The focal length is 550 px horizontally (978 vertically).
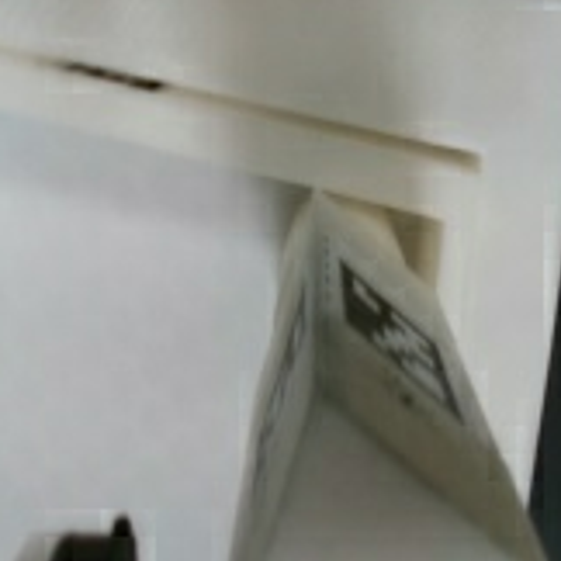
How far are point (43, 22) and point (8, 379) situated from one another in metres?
0.07

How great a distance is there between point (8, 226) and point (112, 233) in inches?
1.05

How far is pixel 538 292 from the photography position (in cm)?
11.6

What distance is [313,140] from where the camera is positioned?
116 millimetres

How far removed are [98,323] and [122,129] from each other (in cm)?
4.5

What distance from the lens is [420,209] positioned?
11.6 centimetres

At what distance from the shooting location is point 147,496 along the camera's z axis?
0.16 meters

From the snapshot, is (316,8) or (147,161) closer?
(316,8)

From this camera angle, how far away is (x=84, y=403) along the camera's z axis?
15.6 centimetres

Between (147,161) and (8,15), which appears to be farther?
(147,161)

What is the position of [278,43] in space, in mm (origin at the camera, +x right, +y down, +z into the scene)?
(0, -27, 113)

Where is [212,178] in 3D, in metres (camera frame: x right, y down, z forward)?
(-0.017, -0.015, 0.144)

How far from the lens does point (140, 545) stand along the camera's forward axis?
0.16 m

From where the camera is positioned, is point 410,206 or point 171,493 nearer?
point 410,206

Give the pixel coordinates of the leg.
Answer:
(386, 420)

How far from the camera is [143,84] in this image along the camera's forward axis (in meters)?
0.12

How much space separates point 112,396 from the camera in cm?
15.5
